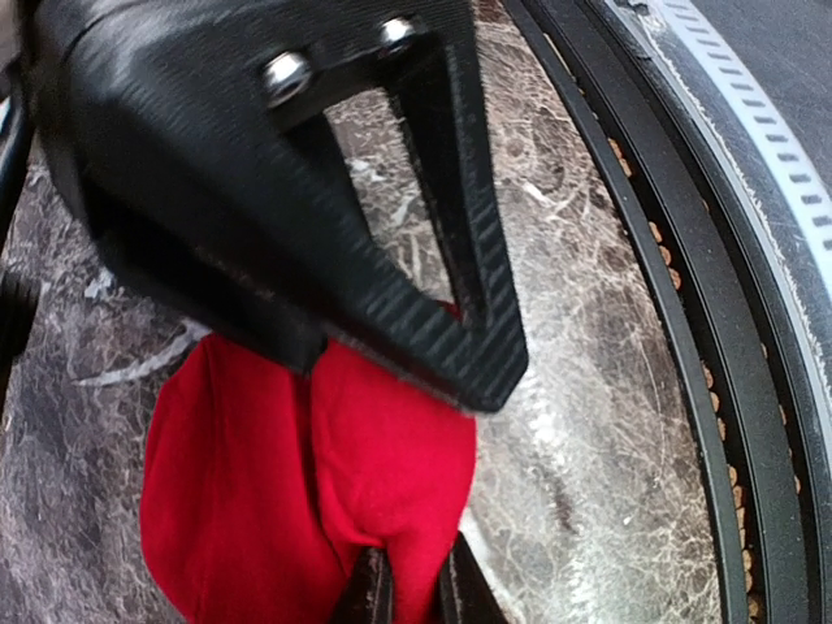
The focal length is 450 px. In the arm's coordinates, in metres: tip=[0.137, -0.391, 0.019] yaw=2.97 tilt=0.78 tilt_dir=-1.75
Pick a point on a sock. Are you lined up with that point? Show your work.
Sock: pixel (414, 592)
Spot straight below the gripper: (415, 546)
Gap right in the picture ≈ 0.000 m
Gap up in the picture ≈ -0.005 m
Picture right, in the arm's axes = (cos(yaw), sin(yaw)) = (cos(2.97), sin(2.97)) = (-0.985, 0.171)
Picture up, in the arm's axes = (-sin(yaw), cos(yaw)) = (-0.171, -0.985)
Move = gap right × picture right + gap up × picture up = 0.000 × (-0.985, 0.171) + (-0.005) × (-0.171, -0.985) = (0.001, 0.005) m
New position = tip + move = (0.137, -0.391) + (0.001, 0.005) = (0.138, -0.386) m
Length of the move = √(0.001² + 0.005²) = 0.005 m
Lined up (within 0.02 m)? 0.005 < 0.02, so yes
